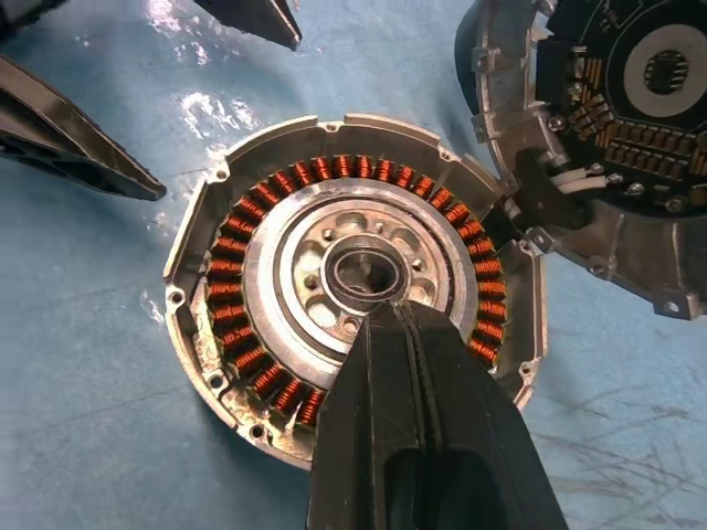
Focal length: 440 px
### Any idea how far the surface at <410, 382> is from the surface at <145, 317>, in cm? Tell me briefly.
Taking depth into account, the surface at <410, 382> and the surface at <145, 317> are 8.9 centimeters apart.

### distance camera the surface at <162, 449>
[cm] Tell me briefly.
From the lens, the surface at <162, 449> is about 11.5 centimeters away.

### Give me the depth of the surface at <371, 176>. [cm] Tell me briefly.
Seen from the camera, the surface at <371, 176> lies at a depth of 11.9 centimeters.

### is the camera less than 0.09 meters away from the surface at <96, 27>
No.

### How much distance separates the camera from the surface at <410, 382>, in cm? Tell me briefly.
The surface at <410, 382> sits 6.7 centimeters from the camera.

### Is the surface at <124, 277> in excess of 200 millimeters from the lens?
No.

